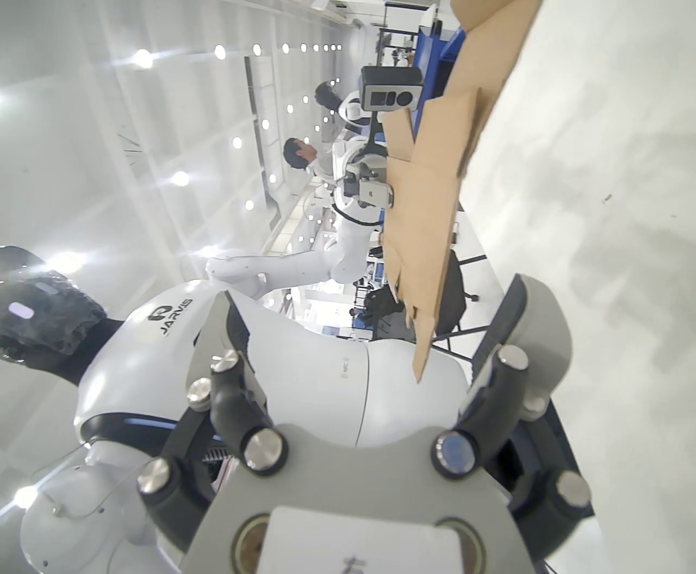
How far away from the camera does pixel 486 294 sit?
5.993 feet

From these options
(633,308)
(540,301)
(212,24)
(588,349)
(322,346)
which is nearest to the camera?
(540,301)

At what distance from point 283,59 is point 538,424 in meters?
7.591

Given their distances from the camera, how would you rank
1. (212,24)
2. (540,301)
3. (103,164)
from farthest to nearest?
(212,24)
(103,164)
(540,301)

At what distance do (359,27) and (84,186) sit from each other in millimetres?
6696

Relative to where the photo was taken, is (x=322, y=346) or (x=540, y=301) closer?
(x=540, y=301)

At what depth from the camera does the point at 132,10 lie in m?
2.811

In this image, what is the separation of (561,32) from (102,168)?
4398 millimetres

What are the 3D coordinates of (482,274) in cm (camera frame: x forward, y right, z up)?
(191.5, 92.5, -1.0)

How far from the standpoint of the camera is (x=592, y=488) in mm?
234

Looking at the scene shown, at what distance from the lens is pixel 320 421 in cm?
39.7

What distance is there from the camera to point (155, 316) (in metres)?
0.376

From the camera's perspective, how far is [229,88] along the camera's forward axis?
4606 millimetres

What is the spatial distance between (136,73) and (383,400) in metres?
4.861

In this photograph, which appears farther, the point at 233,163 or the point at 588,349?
the point at 233,163

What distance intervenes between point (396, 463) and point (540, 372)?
0.054m

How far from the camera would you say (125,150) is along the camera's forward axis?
314.4 cm

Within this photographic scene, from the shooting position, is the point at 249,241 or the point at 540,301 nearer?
the point at 540,301

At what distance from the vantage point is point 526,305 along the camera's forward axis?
8.6cm

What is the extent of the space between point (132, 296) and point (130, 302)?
89mm

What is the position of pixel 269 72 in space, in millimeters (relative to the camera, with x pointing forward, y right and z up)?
(5470, -1919, 4393)

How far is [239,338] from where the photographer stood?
103 millimetres

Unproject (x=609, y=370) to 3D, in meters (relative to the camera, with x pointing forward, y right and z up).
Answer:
(0.244, 0.247, -0.097)
